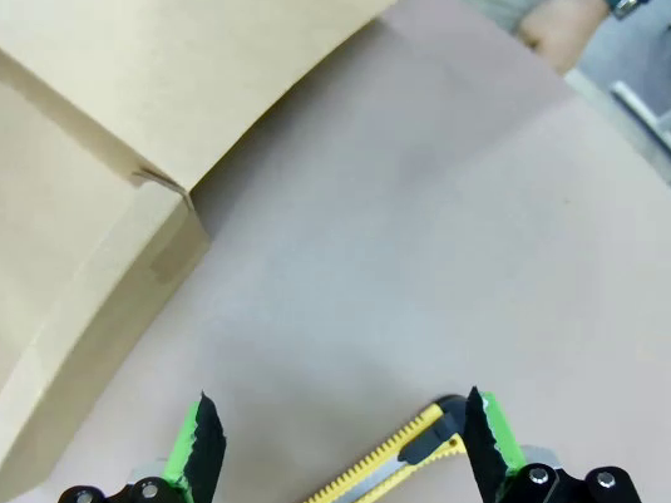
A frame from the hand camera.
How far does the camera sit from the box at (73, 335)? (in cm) 15.0 cm
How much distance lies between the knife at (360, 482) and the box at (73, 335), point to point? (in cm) 17.2 cm
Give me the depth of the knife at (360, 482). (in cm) 23.4 cm
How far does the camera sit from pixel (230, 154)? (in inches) 10.4 in
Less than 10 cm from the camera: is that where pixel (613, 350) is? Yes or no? no
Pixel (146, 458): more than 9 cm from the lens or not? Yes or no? yes
